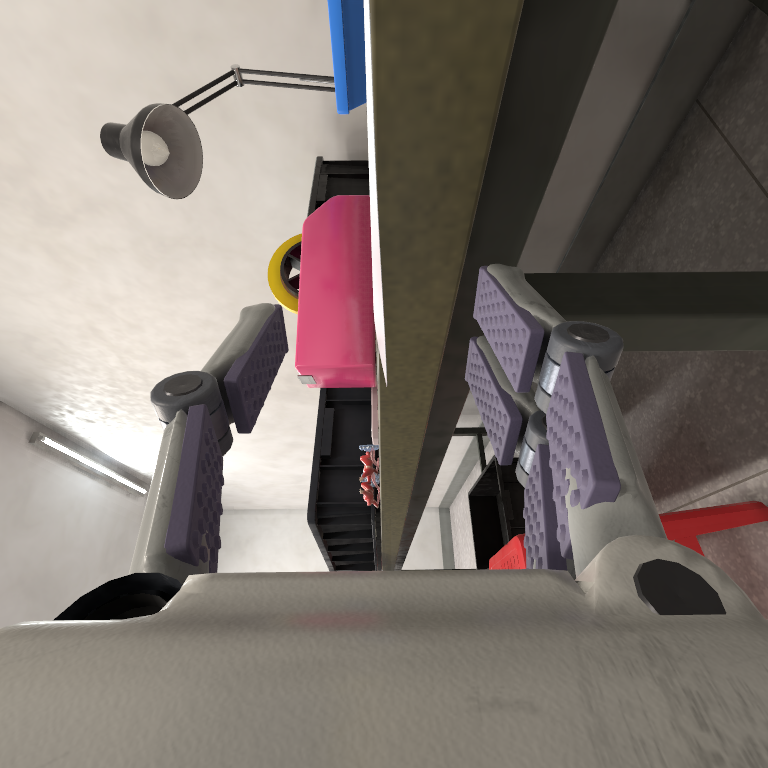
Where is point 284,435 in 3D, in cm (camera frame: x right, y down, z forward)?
(-65.4, 33.8, 261.9)

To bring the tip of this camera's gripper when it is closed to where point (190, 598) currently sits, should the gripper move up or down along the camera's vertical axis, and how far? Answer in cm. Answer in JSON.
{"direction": "down", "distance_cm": 3.4}

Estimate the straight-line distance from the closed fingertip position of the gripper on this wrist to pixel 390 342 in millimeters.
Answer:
70

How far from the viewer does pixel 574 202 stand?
116.2 cm

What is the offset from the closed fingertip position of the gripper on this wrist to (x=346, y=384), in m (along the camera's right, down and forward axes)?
(-0.041, 0.012, 0.326)

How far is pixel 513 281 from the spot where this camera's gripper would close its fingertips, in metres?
0.046

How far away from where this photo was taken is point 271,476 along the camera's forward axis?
11.063 feet

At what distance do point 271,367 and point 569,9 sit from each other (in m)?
0.142

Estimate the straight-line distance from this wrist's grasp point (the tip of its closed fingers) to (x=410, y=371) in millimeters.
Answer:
95

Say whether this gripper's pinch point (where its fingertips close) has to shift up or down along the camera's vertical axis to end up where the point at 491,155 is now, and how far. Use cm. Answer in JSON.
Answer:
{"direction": "up", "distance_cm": 8.0}

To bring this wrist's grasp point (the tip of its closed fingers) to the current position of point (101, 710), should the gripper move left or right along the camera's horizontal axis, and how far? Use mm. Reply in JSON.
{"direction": "left", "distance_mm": 20}

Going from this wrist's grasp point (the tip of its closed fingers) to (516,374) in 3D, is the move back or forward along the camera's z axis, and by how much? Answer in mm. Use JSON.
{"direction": "back", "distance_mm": 29}

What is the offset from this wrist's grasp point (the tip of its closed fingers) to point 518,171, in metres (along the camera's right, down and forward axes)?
(0.057, -0.076, 0.035)

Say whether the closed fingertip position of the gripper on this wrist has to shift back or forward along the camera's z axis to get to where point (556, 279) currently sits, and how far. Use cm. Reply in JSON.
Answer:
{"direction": "forward", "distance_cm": 13.3}

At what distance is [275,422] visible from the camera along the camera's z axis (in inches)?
96.18

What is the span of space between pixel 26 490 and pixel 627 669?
3151 millimetres

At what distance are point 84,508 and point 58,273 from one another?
6.856 ft

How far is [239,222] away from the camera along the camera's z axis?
120.7 cm

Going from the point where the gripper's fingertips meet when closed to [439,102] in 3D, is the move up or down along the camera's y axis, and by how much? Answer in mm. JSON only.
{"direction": "up", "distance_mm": 64}

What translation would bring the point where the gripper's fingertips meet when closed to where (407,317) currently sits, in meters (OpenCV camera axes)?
(0.012, -0.019, 0.053)
